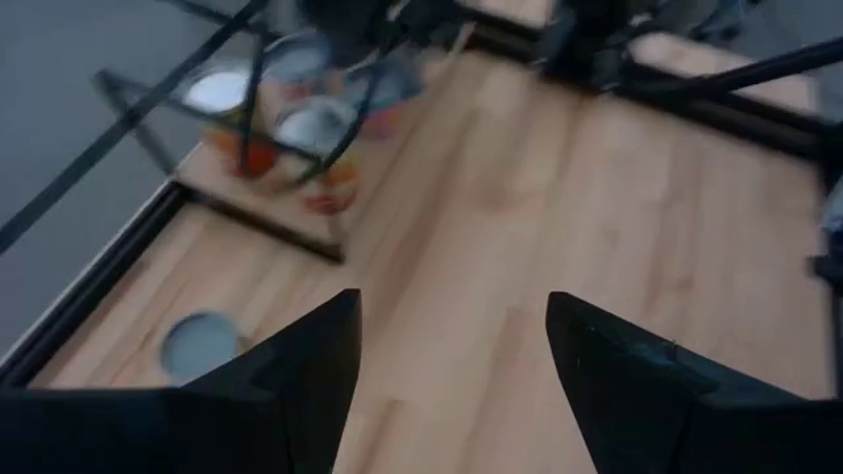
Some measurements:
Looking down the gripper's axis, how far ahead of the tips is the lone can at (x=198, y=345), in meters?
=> roughly 0.215 meters
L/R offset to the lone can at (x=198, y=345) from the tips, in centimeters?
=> left by 20.5 centimeters
